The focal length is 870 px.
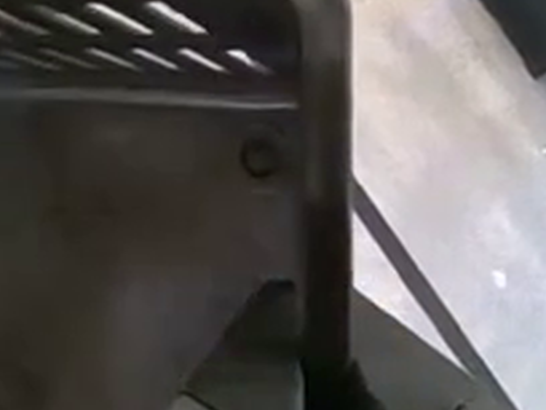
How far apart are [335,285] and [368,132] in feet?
6.951

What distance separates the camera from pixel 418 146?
7.547 feet

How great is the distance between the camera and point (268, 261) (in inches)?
6.31

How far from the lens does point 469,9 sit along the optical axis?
2896 mm

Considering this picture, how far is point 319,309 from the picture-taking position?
0.088 meters

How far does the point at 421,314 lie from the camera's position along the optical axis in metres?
1.973

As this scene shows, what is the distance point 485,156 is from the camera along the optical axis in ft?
8.130

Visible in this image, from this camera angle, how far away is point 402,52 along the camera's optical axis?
2492 millimetres

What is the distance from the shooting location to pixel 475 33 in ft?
9.250

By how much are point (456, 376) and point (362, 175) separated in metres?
2.013

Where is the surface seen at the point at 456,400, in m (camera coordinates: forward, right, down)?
(0.076, 0.016, 0.017)

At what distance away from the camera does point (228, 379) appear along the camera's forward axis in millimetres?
78

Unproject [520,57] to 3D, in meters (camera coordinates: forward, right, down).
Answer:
(2.927, 0.813, -0.489)

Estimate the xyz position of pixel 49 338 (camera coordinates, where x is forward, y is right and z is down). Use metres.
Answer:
(0.180, -0.048, 0.028)
